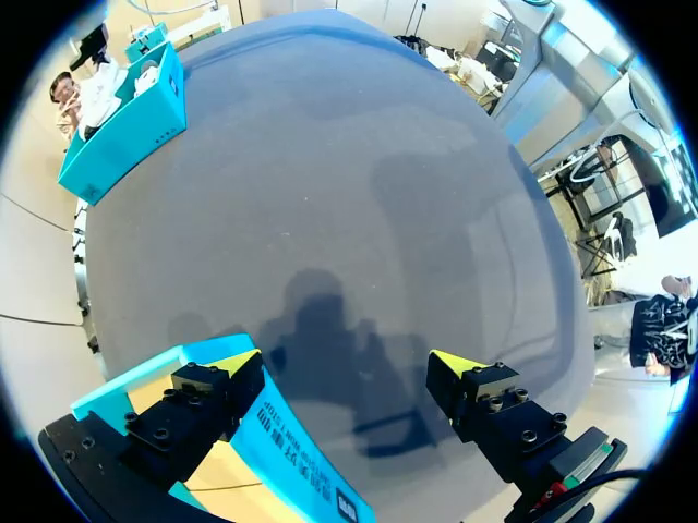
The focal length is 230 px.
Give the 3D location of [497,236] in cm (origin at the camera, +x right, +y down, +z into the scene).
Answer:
(25.1, -5.0, 32.4)

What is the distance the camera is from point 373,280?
290 mm

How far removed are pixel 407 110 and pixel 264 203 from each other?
0.321 meters

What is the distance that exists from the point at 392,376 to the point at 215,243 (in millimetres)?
295

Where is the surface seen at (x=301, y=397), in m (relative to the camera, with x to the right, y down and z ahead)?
(-0.057, 0.164, 0.253)

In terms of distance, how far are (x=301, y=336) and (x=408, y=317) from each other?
5.38 inches

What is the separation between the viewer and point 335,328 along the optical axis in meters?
0.274

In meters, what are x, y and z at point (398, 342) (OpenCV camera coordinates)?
(0.066, 0.097, 0.278)

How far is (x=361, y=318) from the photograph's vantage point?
280 millimetres

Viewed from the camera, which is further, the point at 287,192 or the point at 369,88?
the point at 369,88

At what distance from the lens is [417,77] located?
39.5 centimetres

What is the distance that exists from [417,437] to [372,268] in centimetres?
25.4

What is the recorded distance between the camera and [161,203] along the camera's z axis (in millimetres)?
283

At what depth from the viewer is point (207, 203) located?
290mm

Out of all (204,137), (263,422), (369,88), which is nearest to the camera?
(263,422)

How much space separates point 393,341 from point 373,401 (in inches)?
3.32

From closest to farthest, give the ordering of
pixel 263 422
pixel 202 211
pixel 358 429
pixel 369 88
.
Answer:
pixel 263 422, pixel 358 429, pixel 202 211, pixel 369 88

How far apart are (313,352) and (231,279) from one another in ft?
0.460

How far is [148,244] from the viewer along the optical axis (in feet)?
0.880

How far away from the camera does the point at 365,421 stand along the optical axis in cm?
25.3

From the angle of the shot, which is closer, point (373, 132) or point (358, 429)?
point (358, 429)

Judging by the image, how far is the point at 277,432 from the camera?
0.177 m

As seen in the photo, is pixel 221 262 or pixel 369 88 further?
pixel 369 88
